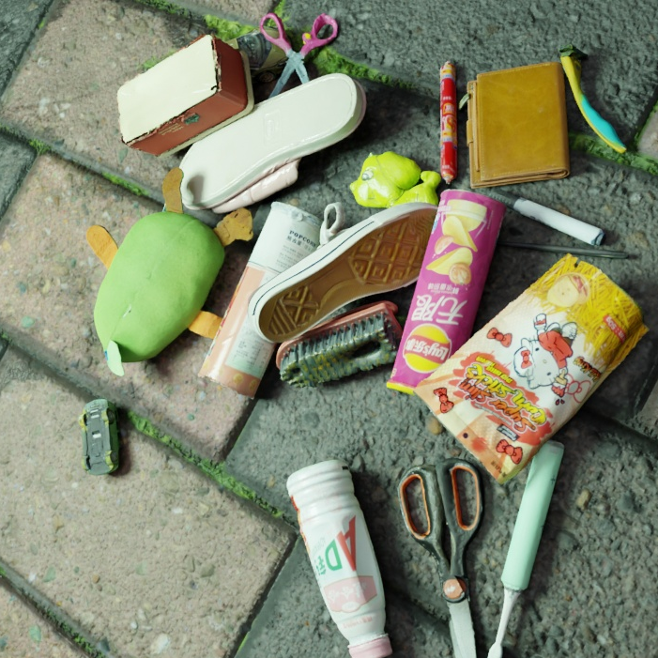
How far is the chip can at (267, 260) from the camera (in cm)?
97.3
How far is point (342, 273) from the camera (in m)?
0.880
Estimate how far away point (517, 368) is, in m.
0.786
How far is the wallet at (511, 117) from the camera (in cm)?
92.8
